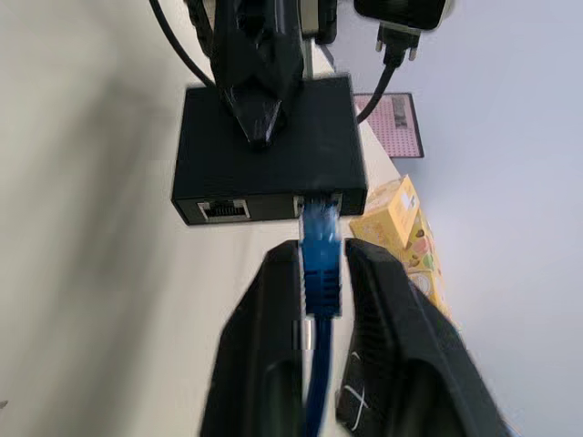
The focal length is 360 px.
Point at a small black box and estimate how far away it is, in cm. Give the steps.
Location: (228, 182)
Endpoints: (177, 156), (360, 144)
Apparent size = sqrt((360 - 177)^2 + (156 - 144)^2) = 183 px
True size ≈ 5.9 cm
Distance from the camera = focal length * true size / apparent size = 360 * 5.9 / 183 = 11.6 cm
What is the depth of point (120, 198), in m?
0.213
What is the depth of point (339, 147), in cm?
11.6
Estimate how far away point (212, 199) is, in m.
0.110
